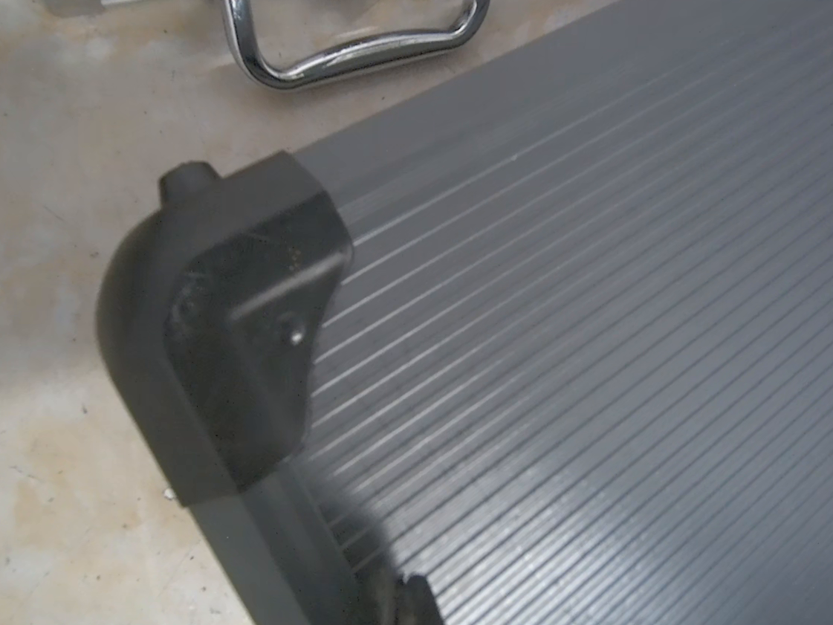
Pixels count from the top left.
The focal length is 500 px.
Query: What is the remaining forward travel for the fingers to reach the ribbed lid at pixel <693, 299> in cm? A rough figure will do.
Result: 4 centimetres.
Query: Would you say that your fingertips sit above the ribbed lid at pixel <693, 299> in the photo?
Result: No.
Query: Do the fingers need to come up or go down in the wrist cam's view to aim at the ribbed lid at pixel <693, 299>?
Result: Up.
